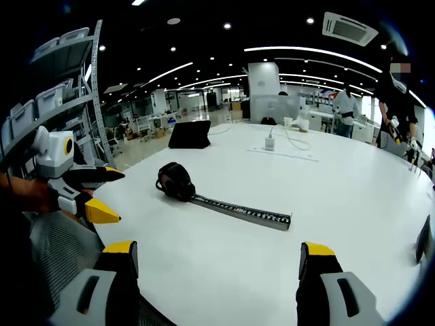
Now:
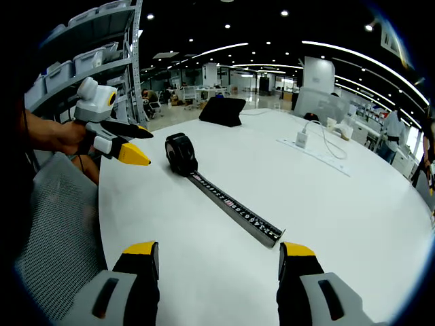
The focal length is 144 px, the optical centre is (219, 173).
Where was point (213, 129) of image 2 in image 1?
[187, 154]
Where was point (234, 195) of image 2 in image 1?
[239, 203]
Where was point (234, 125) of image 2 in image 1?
[205, 146]
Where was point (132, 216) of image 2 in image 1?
[156, 252]
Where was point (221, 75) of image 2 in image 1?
[170, 99]
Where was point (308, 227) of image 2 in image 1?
[304, 207]
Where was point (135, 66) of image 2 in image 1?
[96, 103]
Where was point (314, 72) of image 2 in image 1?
[258, 76]
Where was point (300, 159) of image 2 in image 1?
[274, 160]
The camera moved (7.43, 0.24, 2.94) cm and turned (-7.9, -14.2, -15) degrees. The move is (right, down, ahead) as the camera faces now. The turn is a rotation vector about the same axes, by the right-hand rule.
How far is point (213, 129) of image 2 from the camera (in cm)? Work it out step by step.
In image 1: (187, 154)
Lens distortion: small
Corrected for the turn = (187, 154) rotated by (7.9, 14.2, 15) degrees = (231, 131)
Parallax in x = 231 - 213 = 18 px
Pixels from centre = 231 - 219 = 12 px
Depth = (focal length × move right - pixels from centre × move ahead) / parallax = (144 × 7.43 - 12 × 2.94) / 18 = (1069.92 - 35.28) / 18 = 1034.64 / 18 = 57.5 cm
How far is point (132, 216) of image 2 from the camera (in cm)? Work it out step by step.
In image 1: (156, 252)
Lens distortion: too large to triangulate
Depth ≈ 22.0 cm
